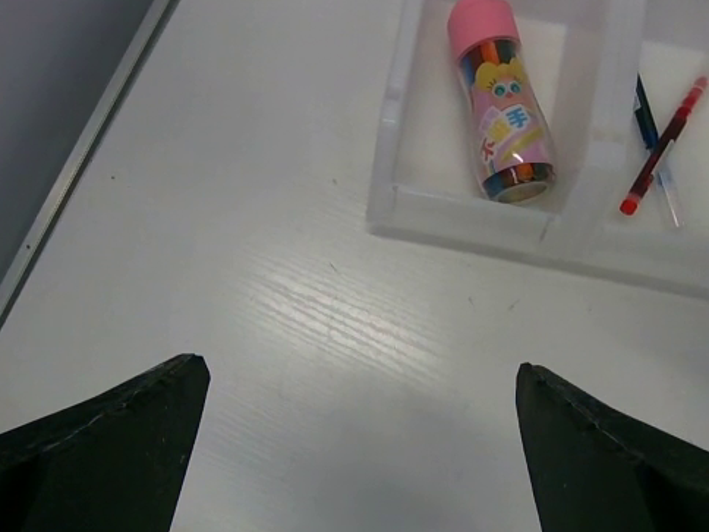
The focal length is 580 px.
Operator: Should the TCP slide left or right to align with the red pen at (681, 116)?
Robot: right
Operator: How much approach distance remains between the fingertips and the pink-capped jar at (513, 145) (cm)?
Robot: around 20.1cm
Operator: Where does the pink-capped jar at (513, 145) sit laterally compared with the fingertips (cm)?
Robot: right: 8.0cm
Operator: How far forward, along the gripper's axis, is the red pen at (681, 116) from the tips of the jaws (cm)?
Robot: around 25.7cm
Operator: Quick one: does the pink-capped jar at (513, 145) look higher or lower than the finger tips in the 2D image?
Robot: higher
